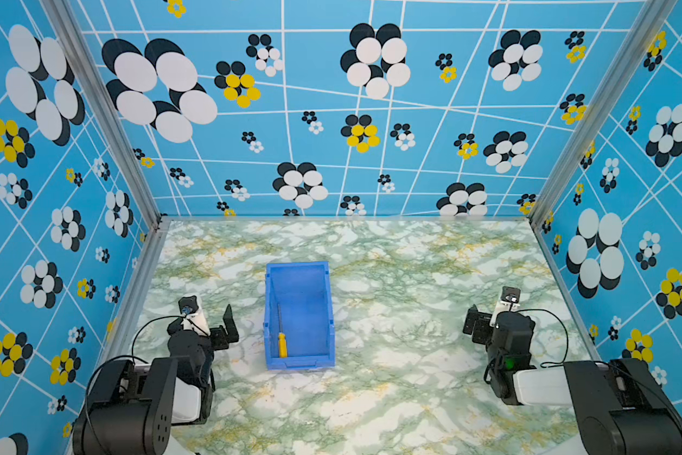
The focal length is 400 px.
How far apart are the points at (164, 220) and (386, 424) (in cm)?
88.0
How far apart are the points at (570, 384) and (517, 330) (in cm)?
20.6
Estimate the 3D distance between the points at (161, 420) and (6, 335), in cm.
42.4
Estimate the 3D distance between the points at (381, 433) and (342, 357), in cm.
18.5
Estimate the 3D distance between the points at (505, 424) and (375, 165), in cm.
71.2
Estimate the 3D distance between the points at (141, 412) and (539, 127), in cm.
108.2
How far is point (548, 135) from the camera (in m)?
1.039
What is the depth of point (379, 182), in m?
1.173
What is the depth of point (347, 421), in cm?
85.3
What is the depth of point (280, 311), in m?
1.015
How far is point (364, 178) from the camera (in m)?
1.166
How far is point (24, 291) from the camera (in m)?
0.738
